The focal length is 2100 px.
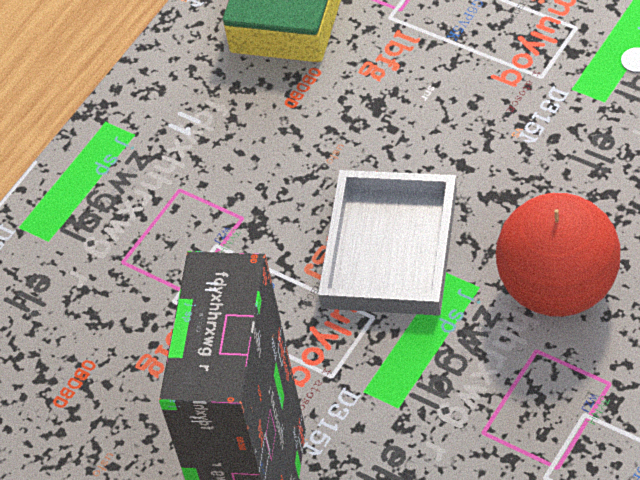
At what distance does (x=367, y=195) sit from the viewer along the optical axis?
1378 millimetres

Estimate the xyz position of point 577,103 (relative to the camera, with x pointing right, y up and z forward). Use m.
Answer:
(0.172, 0.091, 1.407)

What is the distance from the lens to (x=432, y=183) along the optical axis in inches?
53.75

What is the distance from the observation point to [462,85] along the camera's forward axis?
142.7 cm

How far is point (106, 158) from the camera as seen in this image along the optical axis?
1.43m

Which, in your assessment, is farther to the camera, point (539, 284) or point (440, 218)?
point (440, 218)

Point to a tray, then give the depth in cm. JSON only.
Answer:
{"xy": [388, 242], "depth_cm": 135.4}

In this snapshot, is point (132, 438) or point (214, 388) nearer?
point (214, 388)

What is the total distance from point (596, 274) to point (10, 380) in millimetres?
373

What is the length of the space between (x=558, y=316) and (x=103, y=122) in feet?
1.17

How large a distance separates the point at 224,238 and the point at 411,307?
0.457 ft

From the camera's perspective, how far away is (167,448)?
1286 mm

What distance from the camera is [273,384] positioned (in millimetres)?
1167

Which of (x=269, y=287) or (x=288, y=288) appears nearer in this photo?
(x=269, y=287)

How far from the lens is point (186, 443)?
1117mm

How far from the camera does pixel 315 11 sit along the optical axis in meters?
1.43

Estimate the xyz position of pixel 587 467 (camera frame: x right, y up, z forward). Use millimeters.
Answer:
(159, -135, 1246)

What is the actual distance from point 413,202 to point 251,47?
0.17 meters
